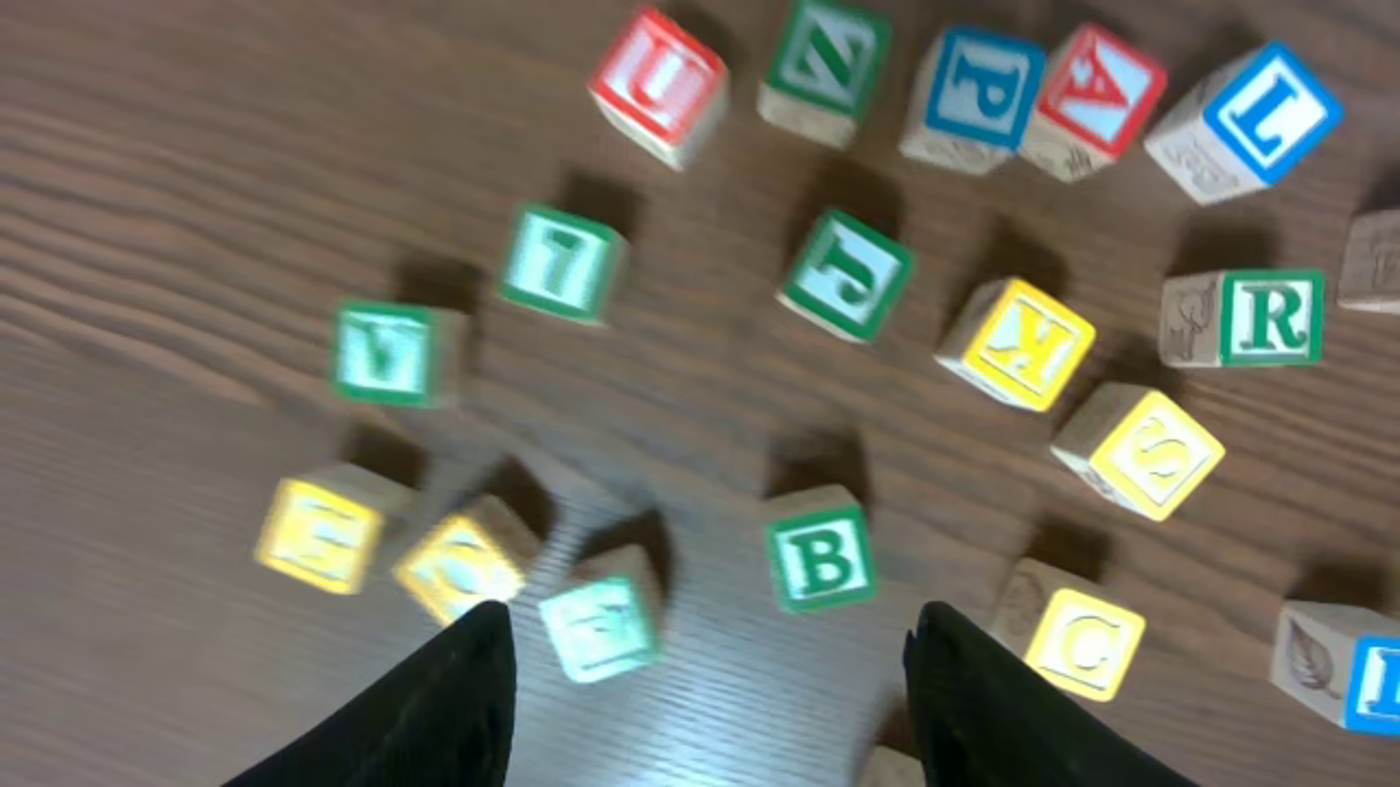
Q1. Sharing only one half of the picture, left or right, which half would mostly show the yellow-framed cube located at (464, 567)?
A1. left

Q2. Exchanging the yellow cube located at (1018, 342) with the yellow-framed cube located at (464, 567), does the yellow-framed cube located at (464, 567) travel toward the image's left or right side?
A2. right

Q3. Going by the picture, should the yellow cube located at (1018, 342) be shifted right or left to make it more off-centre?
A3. right

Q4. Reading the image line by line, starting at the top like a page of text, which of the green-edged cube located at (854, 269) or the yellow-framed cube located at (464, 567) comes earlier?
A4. the green-edged cube

